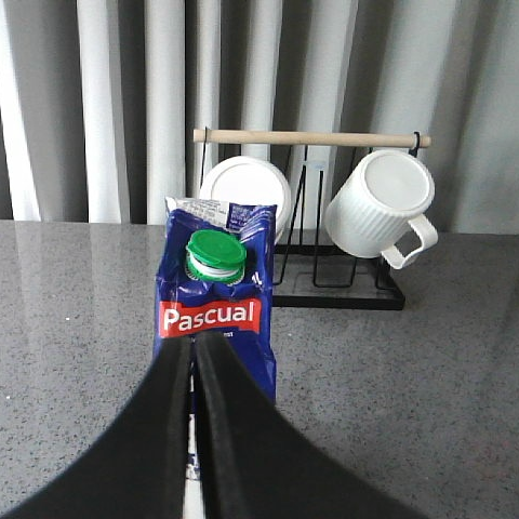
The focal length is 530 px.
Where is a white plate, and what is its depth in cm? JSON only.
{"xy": [248, 181], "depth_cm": 50.0}
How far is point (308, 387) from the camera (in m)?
0.46
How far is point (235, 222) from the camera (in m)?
0.30
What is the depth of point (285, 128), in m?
0.73
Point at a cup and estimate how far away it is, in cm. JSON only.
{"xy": [387, 194], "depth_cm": 50.6}
